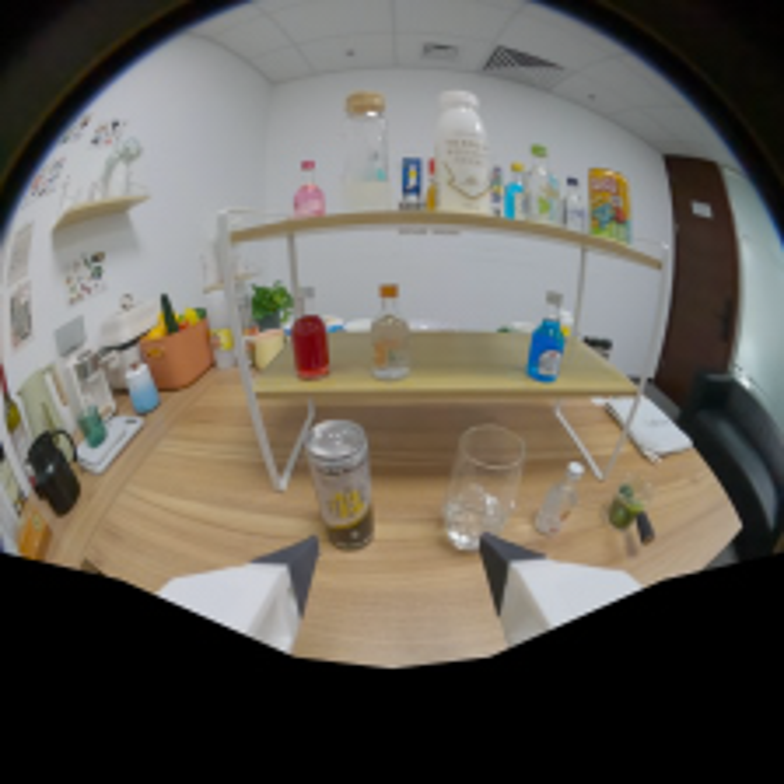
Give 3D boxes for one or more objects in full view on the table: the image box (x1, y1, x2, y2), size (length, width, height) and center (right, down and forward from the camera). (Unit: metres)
1. clear plastic can: [304, 420, 374, 550], [0.052, 0.044, 0.146], [-0.045, 0.105, 0.284] m
2. clear drinking glass: [441, 424, 525, 550], [0.066, 0.064, 0.133], [0.088, 0.109, 0.288] m

